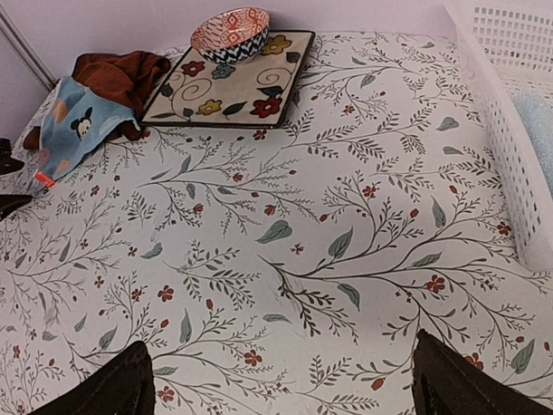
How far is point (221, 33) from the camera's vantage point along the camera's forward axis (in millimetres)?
418

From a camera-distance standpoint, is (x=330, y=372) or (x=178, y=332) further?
(x=178, y=332)

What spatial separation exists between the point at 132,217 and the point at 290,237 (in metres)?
0.185

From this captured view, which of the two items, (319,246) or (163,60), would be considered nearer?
(319,246)

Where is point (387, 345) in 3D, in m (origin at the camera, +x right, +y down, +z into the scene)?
(0.086, 0.108, 0.214)

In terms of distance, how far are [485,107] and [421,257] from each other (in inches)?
6.64

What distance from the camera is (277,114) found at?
13.11 inches

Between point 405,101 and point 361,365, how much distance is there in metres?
0.286

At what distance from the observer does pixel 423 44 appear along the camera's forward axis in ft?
1.239

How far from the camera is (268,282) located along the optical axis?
0.261 metres

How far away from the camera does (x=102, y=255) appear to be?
1.025 ft

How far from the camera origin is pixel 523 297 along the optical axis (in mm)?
199

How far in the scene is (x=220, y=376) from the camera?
8.97 inches

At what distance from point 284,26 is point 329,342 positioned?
0.451 metres

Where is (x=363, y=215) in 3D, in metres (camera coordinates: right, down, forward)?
(0.079, 0.007, 0.272)

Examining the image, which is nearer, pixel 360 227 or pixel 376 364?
pixel 376 364

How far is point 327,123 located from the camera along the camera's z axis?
335 mm

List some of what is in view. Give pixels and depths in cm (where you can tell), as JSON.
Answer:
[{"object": "light blue towel", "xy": [79, 122], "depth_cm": 42.2}, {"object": "dark red towel", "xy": [115, 72], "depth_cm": 42.9}, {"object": "white plastic basket", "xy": [504, 122]}, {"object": "patterned bowl", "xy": [231, 33], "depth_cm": 42.2}, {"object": "square dark floral mat", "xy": [233, 82], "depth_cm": 39.5}, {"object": "pale blue towel", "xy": [545, 131], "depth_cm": 19.4}]
